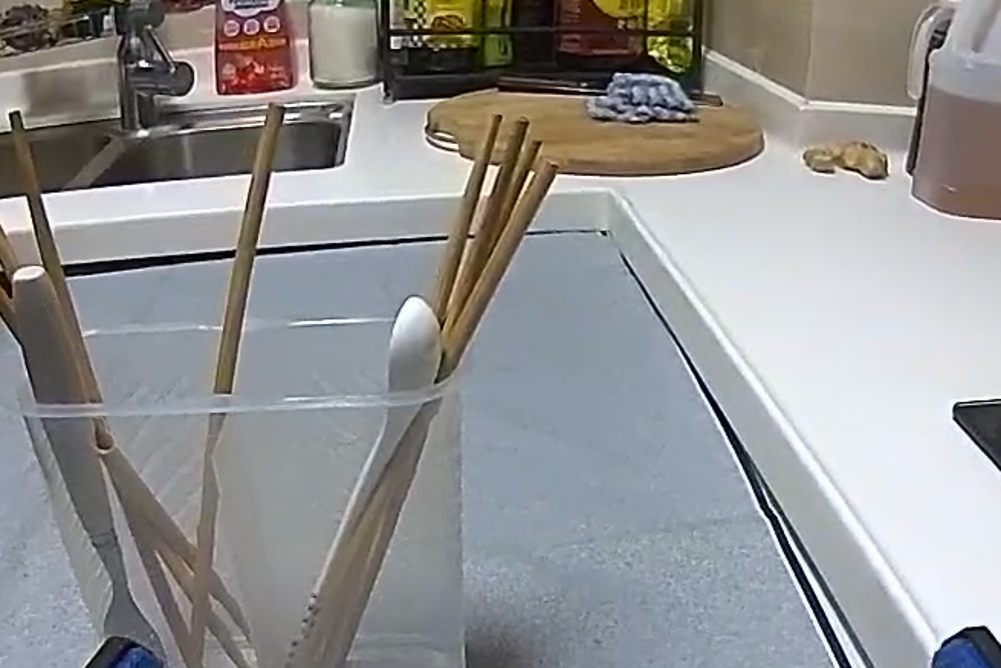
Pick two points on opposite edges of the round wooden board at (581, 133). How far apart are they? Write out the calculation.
True span ~ 34.2 cm
Edge pixels: (427, 127), (761, 142)
Span in pixels = sqrt((761 - 427)**2 + (142 - 127)**2) = 334 px
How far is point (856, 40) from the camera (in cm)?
85.4
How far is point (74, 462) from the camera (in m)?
0.27
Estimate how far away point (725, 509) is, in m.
0.47
